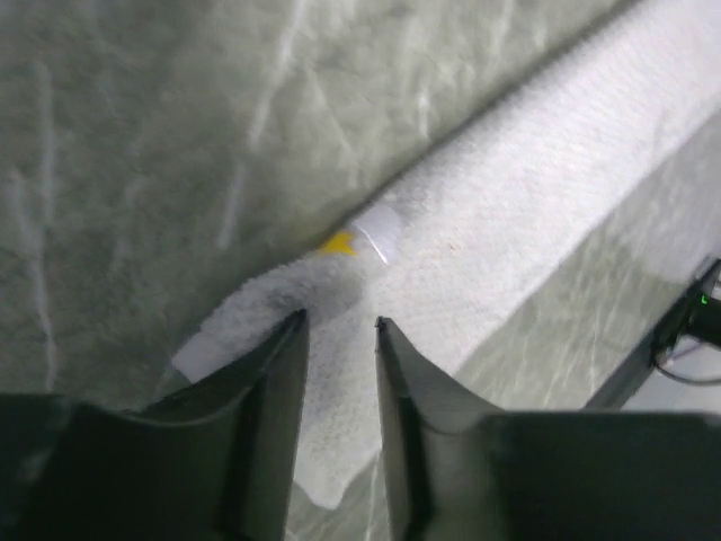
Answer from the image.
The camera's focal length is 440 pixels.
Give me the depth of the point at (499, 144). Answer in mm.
183
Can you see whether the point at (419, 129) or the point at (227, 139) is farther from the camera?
point at (419, 129)
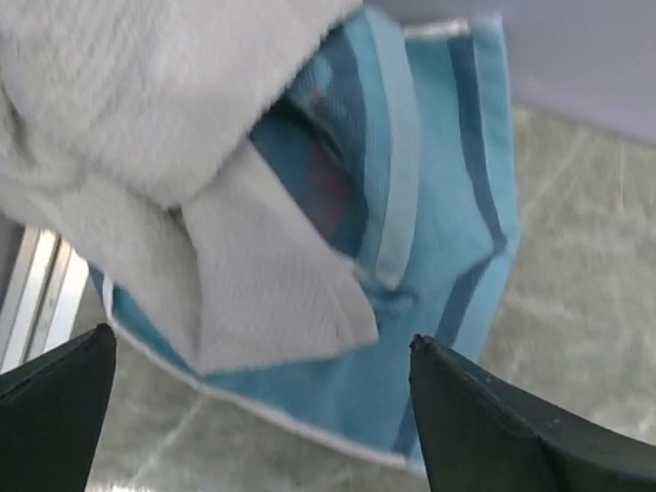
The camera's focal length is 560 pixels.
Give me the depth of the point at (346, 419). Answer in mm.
281
